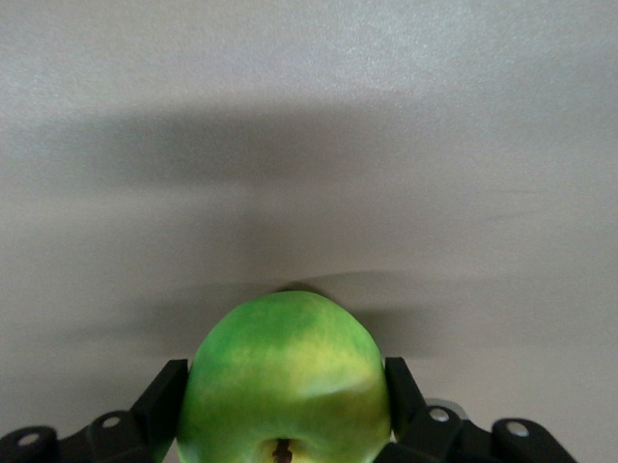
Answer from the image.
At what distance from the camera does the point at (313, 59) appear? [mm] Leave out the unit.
139
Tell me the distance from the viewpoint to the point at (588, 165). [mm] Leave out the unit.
149
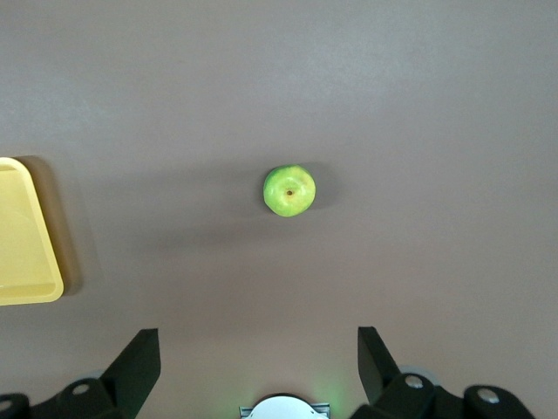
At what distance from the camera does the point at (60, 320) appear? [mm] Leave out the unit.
656
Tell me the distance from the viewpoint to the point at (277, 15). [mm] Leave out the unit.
490
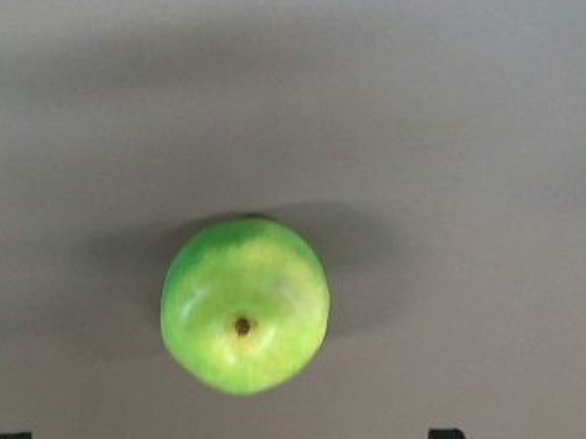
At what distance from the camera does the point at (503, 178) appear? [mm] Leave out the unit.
340
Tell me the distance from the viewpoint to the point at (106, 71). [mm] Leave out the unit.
323
